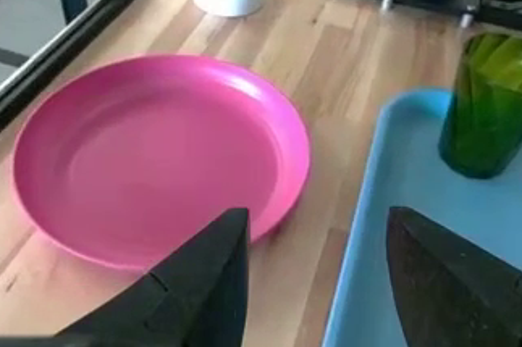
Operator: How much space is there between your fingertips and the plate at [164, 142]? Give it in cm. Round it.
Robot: Looks like 40 centimetres.
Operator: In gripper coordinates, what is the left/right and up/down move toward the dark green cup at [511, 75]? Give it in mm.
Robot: You'd move 192 millimetres right and 45 millimetres down.
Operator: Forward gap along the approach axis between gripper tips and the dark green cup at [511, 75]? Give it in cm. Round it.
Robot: Something like 35 centimetres.
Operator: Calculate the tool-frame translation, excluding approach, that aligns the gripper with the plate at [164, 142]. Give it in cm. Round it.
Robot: You'd move 12 centimetres left and 11 centimetres down.
